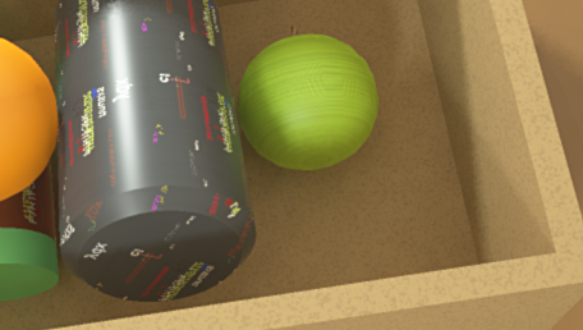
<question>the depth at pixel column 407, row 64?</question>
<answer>18.2in.</answer>
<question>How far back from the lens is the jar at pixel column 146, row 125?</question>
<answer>13.4in.</answer>
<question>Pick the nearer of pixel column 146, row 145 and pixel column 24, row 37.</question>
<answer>Pixel column 146, row 145.</answer>
